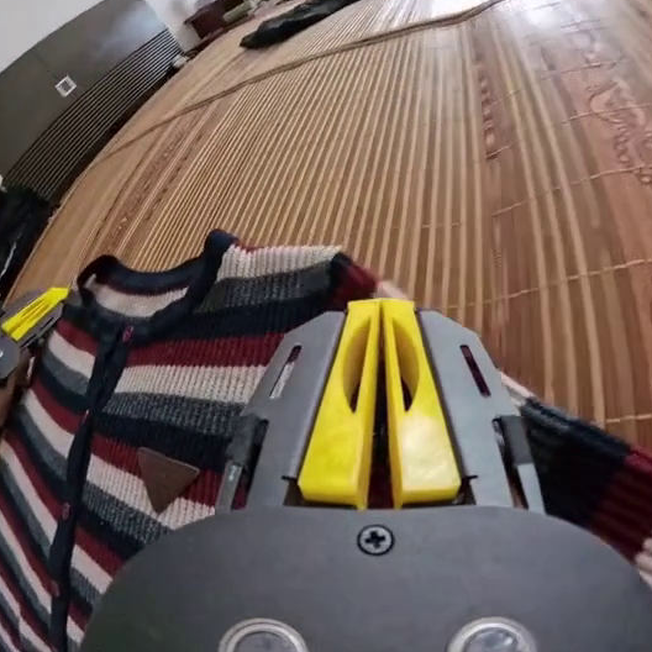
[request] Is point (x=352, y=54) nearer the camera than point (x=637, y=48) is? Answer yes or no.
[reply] No
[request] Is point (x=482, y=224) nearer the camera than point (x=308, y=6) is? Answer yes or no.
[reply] Yes
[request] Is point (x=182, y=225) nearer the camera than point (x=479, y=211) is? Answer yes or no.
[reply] No
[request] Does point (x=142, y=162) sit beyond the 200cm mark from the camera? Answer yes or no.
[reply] No
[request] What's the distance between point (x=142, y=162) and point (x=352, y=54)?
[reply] About 48.6cm
